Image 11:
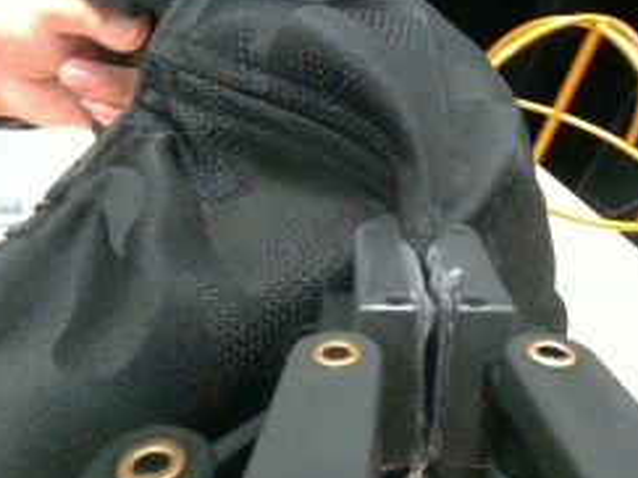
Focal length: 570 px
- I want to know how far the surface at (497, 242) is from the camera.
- 12.9 centimetres
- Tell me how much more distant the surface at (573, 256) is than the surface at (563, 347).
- 52.0 centimetres
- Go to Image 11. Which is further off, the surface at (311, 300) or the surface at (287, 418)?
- The surface at (311, 300)
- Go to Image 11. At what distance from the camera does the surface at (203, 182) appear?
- 12.2 centimetres
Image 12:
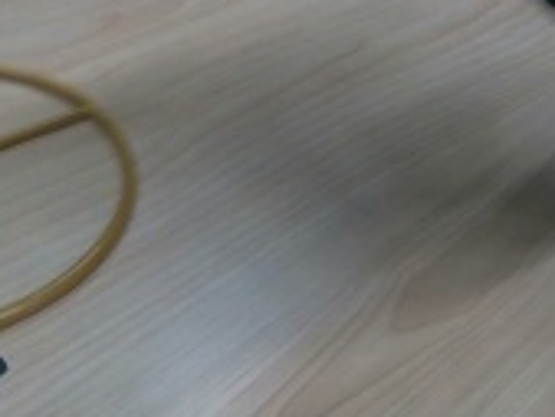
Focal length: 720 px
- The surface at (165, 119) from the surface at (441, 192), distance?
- 12.0 centimetres
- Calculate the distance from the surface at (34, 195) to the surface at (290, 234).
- 9.5 centimetres
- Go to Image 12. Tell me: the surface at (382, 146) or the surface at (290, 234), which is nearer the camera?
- The surface at (290, 234)
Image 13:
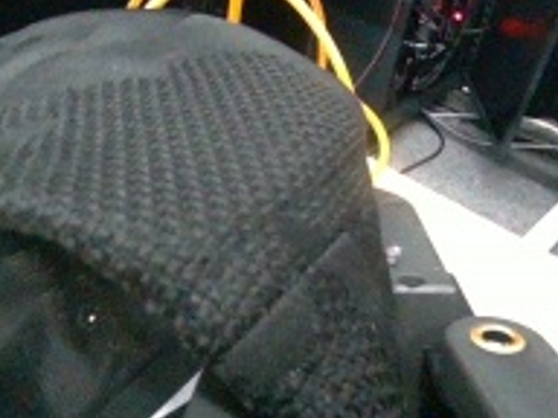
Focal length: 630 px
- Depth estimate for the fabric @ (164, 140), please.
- 7.2 centimetres
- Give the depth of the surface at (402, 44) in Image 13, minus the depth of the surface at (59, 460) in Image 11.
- 169.4 centimetres
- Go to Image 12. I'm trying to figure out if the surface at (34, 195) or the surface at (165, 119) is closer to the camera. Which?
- The surface at (34, 195)
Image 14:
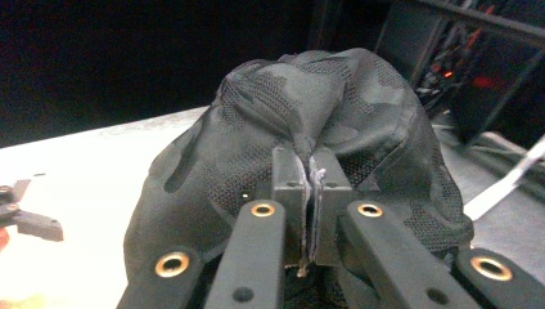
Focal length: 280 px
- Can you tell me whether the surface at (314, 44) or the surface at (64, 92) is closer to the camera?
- The surface at (64, 92)
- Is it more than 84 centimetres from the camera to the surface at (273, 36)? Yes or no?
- Yes
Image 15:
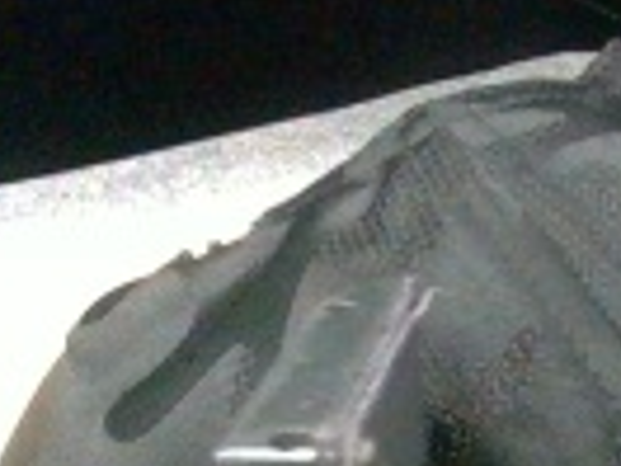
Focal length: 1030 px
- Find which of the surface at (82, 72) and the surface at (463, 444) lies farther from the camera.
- The surface at (82, 72)
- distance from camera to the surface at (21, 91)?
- 133.4 centimetres
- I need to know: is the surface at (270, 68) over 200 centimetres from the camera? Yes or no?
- No
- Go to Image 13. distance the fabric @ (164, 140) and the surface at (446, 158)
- 194.1 centimetres
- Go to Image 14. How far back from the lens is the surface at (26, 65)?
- 95.1 centimetres
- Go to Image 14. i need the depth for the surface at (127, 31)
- 104.5 centimetres
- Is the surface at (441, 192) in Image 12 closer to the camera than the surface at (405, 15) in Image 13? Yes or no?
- Yes
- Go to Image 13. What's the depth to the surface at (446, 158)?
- 193.5 centimetres
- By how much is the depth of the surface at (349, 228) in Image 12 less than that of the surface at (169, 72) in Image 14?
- 96.4 centimetres
